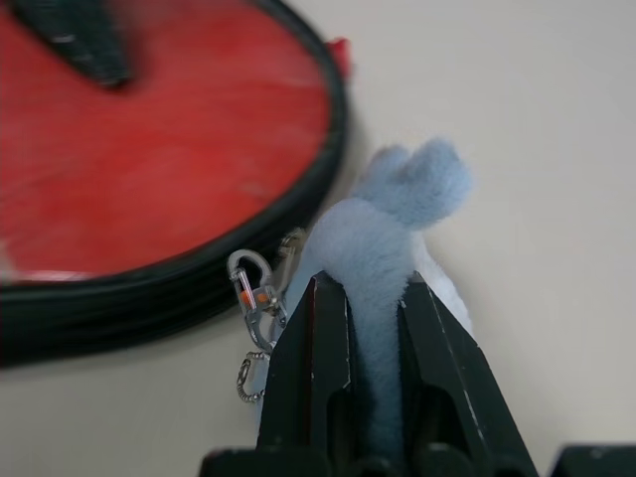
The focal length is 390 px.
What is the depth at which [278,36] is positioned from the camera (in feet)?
0.604

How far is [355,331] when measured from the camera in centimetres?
7.3

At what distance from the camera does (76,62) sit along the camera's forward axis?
152 millimetres

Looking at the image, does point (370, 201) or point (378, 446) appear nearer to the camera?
point (378, 446)

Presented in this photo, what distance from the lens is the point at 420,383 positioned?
0.060m

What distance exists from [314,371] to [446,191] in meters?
0.043

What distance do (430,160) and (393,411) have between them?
4.9 centimetres

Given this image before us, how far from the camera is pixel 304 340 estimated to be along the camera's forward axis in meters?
0.068

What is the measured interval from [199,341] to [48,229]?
0.059 metres

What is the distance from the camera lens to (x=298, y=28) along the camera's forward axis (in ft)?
0.617

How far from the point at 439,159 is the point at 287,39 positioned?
0.136 metres

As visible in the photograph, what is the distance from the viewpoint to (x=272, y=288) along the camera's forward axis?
4.73 inches

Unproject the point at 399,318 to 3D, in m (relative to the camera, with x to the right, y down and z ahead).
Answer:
(0.016, 0.014, 0.071)

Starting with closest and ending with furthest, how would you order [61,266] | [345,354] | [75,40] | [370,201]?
[345,354] < [370,201] < [61,266] < [75,40]

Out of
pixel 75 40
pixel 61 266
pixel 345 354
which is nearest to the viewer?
pixel 345 354

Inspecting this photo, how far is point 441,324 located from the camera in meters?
0.069

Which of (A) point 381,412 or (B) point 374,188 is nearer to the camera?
(A) point 381,412

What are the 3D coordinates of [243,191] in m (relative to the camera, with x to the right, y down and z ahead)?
(-0.025, -0.017, 0.142)

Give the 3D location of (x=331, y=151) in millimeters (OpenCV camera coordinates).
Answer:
(7, -35, 160)

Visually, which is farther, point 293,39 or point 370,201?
point 293,39

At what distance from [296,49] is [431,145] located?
126 mm

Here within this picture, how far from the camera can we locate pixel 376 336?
0.072 meters
